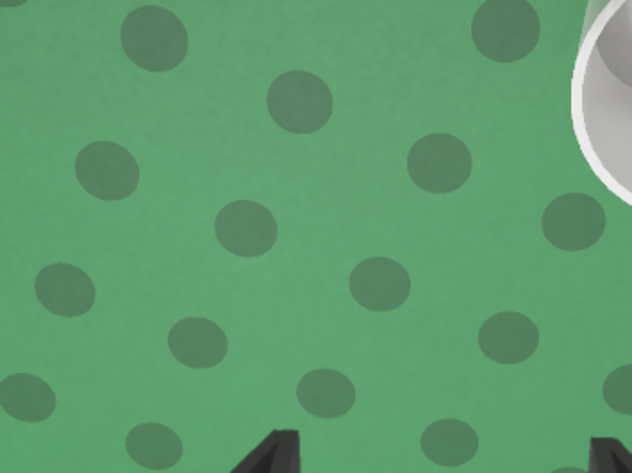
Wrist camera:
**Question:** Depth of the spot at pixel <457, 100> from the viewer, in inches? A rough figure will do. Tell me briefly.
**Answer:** Close to 15 inches.

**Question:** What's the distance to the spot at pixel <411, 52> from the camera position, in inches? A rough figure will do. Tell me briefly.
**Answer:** The camera is 15 inches from the spot at pixel <411, 52>.

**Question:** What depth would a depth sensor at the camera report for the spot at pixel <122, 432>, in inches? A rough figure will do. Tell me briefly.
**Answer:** Around 18 inches.

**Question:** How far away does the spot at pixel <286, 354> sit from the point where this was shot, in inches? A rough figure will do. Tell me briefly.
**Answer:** Maybe 17 inches.

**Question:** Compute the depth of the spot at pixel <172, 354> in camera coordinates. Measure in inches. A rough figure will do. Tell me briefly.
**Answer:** Depth: 18 inches.

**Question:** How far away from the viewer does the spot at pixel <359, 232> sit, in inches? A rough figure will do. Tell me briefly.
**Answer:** The depth is 16 inches.

